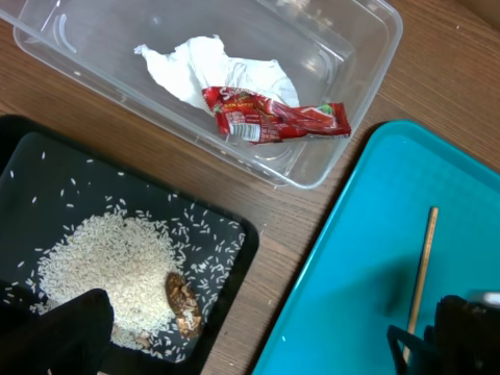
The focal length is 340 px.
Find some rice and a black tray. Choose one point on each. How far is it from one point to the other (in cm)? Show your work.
Rice: at (115, 256), depth ≈ 34.7 cm
Black tray: at (14, 141), depth ≈ 32.9 cm
Gap across the image ≈ 14.8 cm
Depth gap = 34.7 − 32.9 = 1.8 cm
Distance = √(gap across the image² + depth gap²) = √(14.8² + 1.8²) = 14.9 cm
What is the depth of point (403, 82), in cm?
41.4
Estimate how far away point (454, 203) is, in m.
0.42
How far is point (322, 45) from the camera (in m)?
0.39
